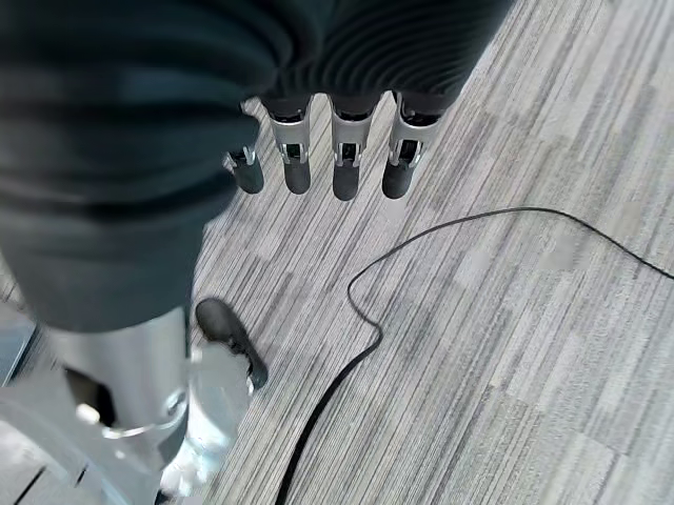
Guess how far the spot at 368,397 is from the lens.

Around 22.5 in

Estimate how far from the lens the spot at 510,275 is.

Around 23.1 in

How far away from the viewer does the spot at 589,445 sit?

Around 22.1 in

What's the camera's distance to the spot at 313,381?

Around 22.6 in

